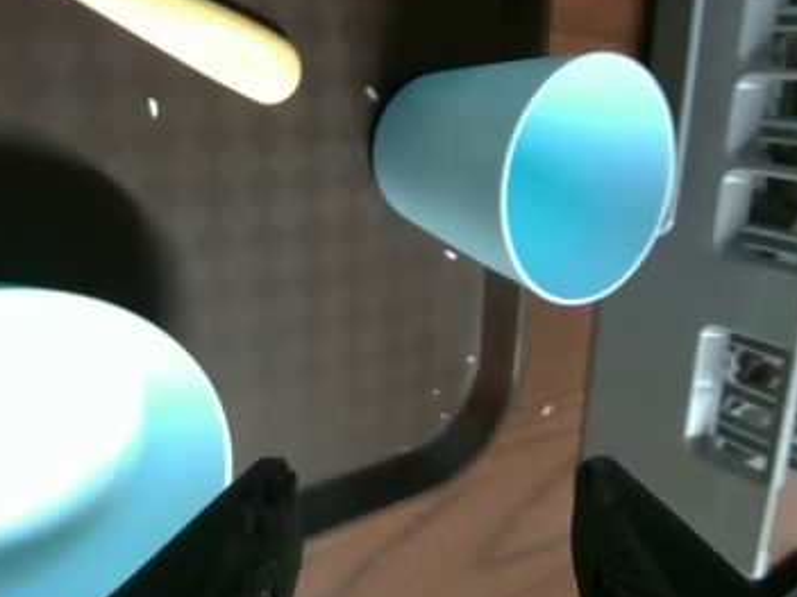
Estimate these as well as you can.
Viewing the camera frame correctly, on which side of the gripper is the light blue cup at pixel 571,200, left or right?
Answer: Right.
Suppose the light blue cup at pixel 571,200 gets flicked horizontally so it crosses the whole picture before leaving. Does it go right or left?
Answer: Left.
